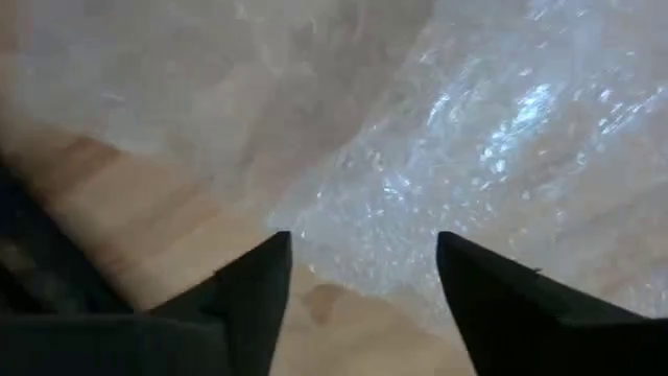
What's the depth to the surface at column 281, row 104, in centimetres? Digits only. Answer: 18.6
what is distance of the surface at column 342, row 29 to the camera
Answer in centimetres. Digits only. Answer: 17.2
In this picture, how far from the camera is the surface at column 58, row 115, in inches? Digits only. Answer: 7.6
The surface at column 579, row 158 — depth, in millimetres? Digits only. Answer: 186
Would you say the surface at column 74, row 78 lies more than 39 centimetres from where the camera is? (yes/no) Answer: no
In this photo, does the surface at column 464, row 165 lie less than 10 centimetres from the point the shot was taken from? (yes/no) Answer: no
